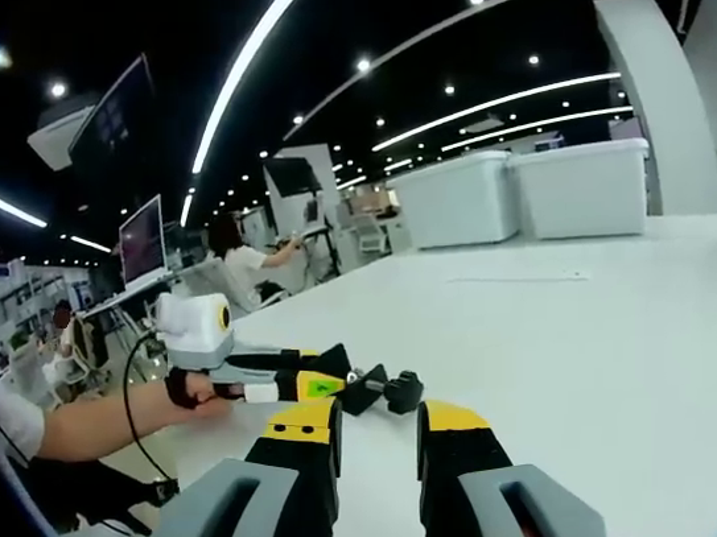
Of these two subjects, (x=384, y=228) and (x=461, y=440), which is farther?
(x=384, y=228)

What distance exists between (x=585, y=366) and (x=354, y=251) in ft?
11.30

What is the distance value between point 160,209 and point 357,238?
9.882 ft

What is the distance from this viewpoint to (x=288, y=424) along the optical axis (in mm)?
84

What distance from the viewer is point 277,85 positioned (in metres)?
2.91

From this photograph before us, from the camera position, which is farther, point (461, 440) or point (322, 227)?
point (322, 227)

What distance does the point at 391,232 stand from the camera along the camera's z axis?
336.6 cm

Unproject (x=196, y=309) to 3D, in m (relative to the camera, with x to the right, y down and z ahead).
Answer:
(-0.158, 0.039, 0.235)

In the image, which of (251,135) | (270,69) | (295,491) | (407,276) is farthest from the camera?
(251,135)

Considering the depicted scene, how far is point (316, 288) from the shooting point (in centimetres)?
82.8

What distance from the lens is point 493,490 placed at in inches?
1.74

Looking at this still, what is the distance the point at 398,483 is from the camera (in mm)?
153

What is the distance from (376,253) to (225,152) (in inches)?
123.42

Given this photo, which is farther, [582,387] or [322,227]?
[322,227]

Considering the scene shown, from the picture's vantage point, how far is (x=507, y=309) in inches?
14.45

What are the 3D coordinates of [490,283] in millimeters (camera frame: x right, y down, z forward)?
(251, 28, 488)

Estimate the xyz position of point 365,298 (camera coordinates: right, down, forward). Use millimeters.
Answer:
(14, 67, 614)

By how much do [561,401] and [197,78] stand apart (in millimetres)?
3390

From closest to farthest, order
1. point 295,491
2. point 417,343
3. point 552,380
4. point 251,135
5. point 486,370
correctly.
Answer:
point 295,491 < point 552,380 < point 486,370 < point 417,343 < point 251,135

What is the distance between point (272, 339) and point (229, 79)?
8.511ft

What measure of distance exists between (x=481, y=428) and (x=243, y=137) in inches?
188.31

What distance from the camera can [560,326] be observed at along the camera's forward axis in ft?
0.89

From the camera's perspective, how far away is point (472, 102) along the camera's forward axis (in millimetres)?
4054
